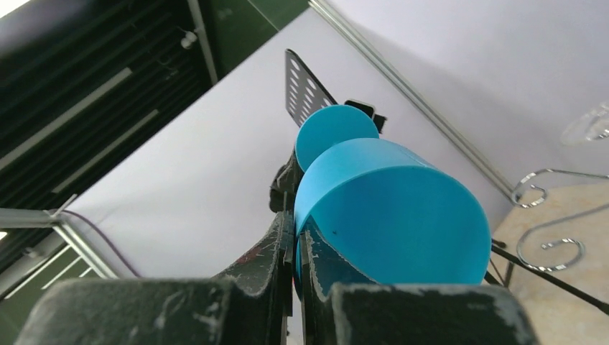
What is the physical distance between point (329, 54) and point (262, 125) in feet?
1.068

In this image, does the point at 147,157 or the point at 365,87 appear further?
the point at 365,87

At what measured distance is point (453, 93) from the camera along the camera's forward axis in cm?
90.8

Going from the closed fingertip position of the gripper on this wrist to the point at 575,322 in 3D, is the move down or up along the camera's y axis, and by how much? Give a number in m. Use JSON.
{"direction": "down", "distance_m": 0.244}

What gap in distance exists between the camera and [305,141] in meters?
0.267

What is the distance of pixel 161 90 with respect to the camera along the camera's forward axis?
8.633 feet

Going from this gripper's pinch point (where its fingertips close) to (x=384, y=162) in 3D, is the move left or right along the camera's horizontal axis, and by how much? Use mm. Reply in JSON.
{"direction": "right", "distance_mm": 34}

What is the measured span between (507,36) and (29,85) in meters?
2.231

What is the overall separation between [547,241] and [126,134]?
9.721 feet

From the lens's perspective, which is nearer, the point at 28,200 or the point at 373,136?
the point at 373,136

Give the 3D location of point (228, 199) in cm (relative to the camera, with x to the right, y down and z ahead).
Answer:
(-22.1, 7.2, 89.6)

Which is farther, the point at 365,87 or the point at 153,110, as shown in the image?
the point at 153,110

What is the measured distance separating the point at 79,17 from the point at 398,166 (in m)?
2.116

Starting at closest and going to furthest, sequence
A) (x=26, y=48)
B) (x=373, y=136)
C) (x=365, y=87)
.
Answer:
(x=373, y=136) < (x=365, y=87) < (x=26, y=48)

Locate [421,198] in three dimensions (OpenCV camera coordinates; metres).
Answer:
(0.058, 0.012, 0.156)

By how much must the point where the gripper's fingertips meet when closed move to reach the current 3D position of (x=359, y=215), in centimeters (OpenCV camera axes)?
(3.4, 0.2, 2.4)

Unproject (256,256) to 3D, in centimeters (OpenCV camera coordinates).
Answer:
(-1.4, 2.4, 9.1)

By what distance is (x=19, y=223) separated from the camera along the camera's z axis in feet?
2.269

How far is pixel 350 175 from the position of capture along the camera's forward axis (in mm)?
113

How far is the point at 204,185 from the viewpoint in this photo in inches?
35.15

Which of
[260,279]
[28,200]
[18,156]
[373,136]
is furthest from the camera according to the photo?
[28,200]

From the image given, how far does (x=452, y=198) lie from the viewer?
0.454 ft

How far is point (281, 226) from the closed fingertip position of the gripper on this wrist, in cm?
3.0

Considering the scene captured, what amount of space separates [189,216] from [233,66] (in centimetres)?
187.3

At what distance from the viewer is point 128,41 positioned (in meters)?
1.941

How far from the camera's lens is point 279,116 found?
95.1 centimetres

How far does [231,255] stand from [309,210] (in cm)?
81.5
